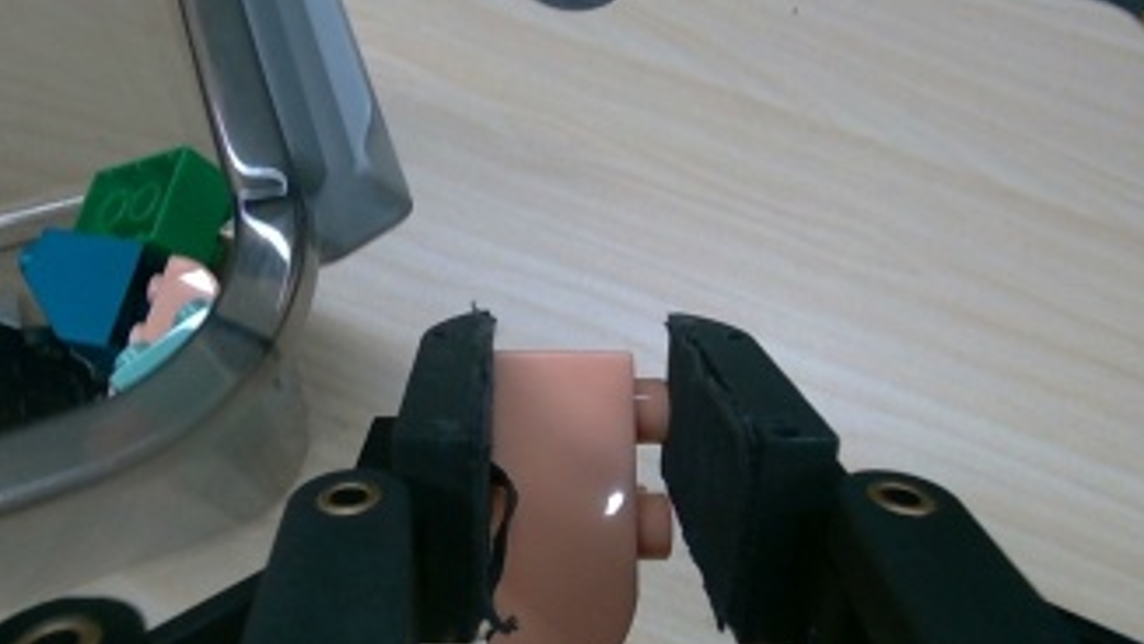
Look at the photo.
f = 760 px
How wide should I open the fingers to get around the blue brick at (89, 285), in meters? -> About 0.033 m, judging by the image.
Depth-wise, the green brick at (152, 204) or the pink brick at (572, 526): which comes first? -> The pink brick is the nearer one.
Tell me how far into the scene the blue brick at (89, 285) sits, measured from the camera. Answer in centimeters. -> Its depth is about 20.7 cm.
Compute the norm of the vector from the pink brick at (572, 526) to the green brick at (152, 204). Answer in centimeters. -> It comes to 18.0 cm.
